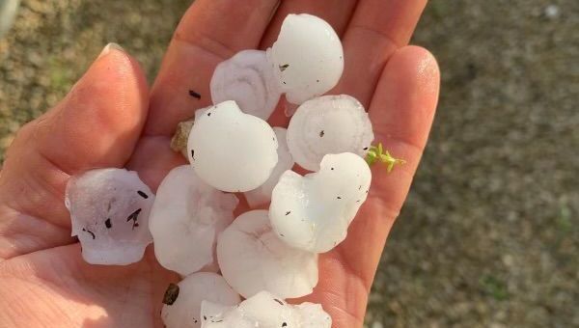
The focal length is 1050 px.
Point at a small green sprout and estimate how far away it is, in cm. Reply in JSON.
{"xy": [382, 157], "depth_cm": 26.9}
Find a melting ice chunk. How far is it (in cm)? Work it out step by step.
Position in the image: (188, 220)
Edges: (180, 274), (192, 168)
Size in the image = √((192 − 180)² + (274 − 168)²) = 107 px
Actual size ≈ 2.6 cm
Distance = focal length × actual size / size in the image = 1050 × 2.6 / 107 = 25.5 cm
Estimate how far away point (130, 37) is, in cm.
36.3
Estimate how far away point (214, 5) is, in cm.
28.0
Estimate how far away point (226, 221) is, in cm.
26.4
